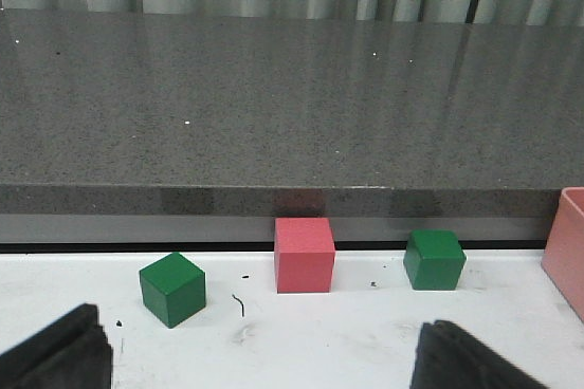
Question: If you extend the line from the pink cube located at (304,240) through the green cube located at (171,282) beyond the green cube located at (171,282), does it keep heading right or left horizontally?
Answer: left

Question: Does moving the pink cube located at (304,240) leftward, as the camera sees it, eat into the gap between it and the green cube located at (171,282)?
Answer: yes

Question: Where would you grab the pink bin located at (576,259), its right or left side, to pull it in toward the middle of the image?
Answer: left

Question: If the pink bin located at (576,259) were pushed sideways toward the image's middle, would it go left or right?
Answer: left

